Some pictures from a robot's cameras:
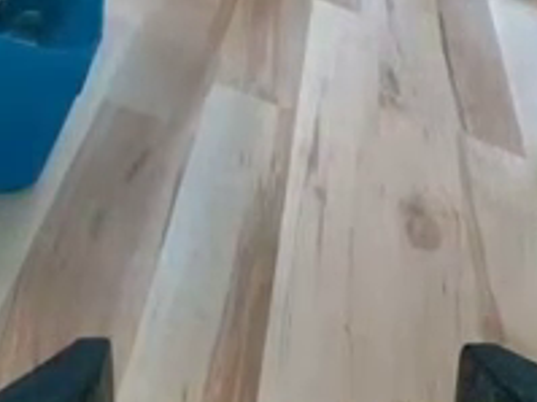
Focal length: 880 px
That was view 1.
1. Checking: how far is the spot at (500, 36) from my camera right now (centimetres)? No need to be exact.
63 cm or so.
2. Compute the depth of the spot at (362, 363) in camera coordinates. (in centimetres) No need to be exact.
It's about 32 cm away.
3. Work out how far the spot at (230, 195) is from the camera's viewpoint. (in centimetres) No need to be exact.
Approximately 37 cm.
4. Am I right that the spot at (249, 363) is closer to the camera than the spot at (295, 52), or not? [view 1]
yes
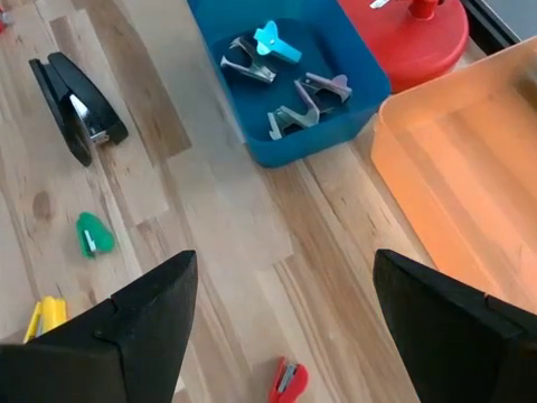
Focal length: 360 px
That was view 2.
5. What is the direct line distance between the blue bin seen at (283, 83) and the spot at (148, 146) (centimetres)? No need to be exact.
Approximately 15 cm.
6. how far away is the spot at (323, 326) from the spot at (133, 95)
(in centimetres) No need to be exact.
They're about 29 cm apart.
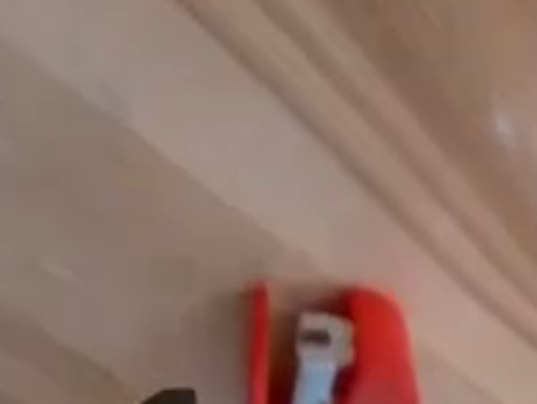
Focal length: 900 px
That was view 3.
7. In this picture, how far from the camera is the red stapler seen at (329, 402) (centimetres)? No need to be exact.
Roughly 13 cm from the viewpoint.
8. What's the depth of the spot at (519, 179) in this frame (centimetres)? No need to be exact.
Close to 13 cm.
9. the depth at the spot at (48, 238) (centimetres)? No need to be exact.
Approximately 13 cm.
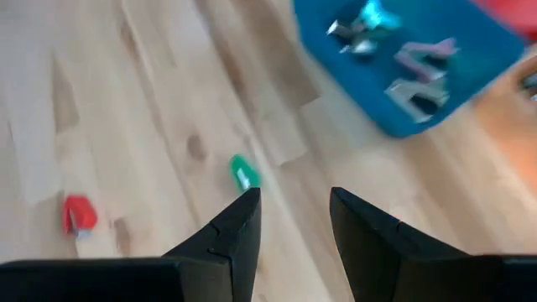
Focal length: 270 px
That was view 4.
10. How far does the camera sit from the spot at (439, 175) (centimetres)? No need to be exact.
It's 27 cm away.
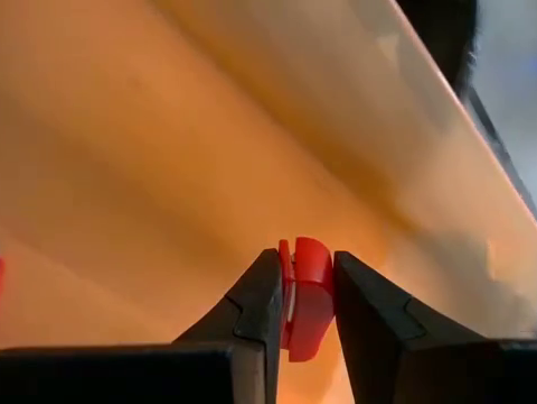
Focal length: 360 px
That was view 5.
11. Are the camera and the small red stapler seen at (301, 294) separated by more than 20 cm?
no
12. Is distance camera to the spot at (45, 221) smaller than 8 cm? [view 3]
no
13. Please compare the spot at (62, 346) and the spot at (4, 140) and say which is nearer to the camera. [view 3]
The spot at (4, 140), by the look of it.
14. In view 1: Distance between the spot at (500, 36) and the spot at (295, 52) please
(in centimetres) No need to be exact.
They're about 21 cm apart.
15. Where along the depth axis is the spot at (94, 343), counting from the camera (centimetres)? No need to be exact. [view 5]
It's 11 cm away.
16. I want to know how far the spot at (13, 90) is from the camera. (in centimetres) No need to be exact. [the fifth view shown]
Roughly 10 cm from the viewpoint.
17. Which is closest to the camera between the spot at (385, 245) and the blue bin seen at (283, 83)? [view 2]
The spot at (385, 245) is nearer.
